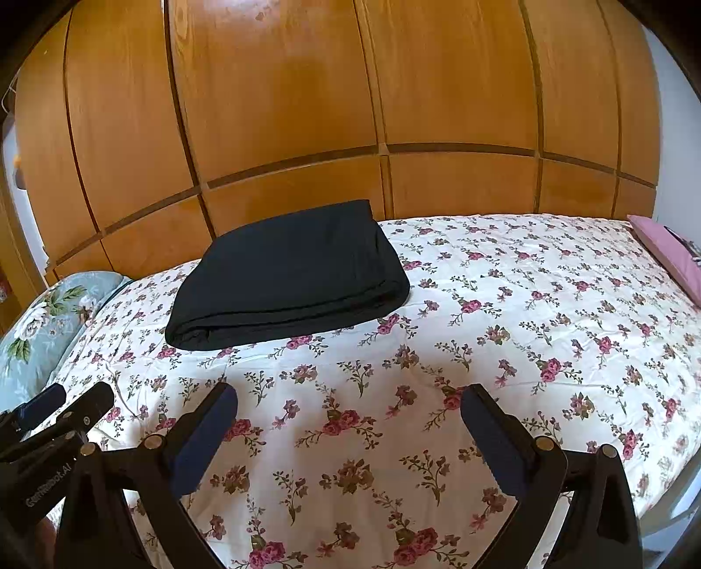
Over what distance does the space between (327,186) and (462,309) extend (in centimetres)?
35.7

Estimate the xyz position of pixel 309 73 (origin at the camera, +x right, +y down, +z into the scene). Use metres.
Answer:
(-0.069, -0.414, 0.351)

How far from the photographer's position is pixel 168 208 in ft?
1.590

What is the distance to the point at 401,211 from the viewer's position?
20.64 inches

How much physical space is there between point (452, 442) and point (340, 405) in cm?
9.6

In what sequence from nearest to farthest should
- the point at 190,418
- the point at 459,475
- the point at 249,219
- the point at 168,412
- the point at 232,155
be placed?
the point at 190,418, the point at 459,475, the point at 168,412, the point at 232,155, the point at 249,219

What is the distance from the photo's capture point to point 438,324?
27.1cm

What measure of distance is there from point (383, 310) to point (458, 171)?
37.8cm

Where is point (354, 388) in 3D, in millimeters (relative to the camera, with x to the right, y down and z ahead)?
(6, 74, 226)

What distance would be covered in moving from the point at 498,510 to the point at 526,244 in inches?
15.92

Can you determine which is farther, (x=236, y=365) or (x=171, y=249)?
(x=171, y=249)

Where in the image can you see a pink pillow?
(670, 254)

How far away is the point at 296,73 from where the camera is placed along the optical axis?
0.349 metres

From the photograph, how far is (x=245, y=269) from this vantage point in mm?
322

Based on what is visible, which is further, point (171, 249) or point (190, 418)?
point (171, 249)

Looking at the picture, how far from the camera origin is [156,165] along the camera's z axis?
42.0 cm

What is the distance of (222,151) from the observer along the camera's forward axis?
43.0 centimetres

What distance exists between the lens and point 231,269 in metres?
0.327
